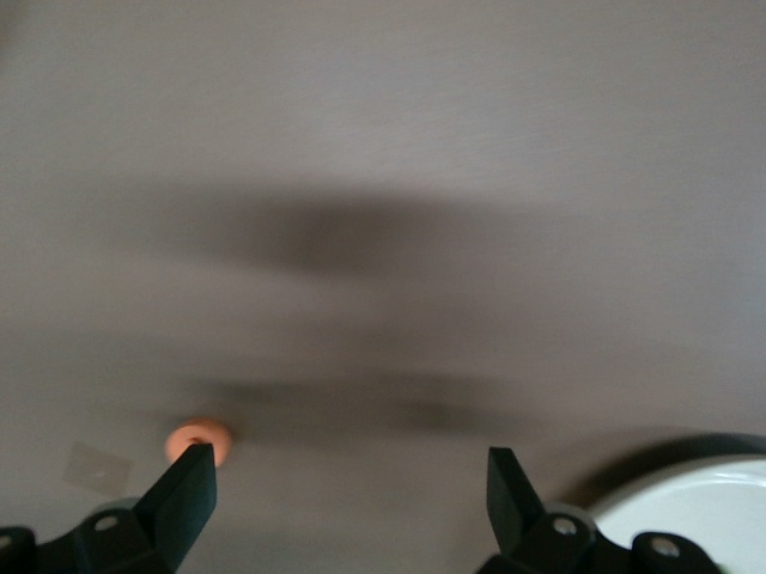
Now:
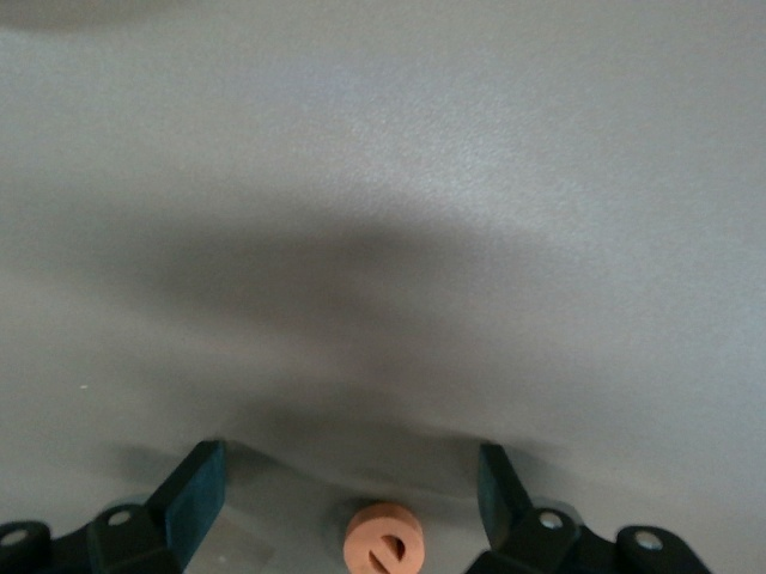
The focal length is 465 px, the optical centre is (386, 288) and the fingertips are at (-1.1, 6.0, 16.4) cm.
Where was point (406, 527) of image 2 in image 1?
[213, 435]
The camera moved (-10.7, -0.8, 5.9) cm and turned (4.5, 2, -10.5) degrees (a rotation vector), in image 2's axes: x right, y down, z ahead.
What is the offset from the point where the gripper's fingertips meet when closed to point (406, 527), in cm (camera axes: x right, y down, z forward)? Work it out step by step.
Same point in image 1: (213, 435)
Lens distortion: small
With the camera's turn undone = (213, 435) rotated by (-4.5, -2, 10.5) degrees = (161, 441)
Shift in x = 161 - 406 = -245 px
Pixels from centre = 161 - 386 = -225 px
Depth = (focal length * move right - pixels from centre * move ahead) / shift = (465 * (-10.7) - (-225) * 5.9) / (-245) = (-4975.5 - (-1327.5)) / (-245) = -3648 / (-245) = 14.9 cm
Right of the camera = (x - centre x) * depth / focal length = (406 - 386) * 14.9 / 465 = 0.6 cm
Down from the camera = (y - centre y) * depth / focal length = (527 - 288) * 14.9 / 465 = 7.7 cm
From the fingertips = (right, down, depth) - fingertips = (0.6, 7.7, 14.9) - (-1.1, 6.0, 16.4) = (1.7, 1.7, -1.5) cm
Between the fingers? maybe
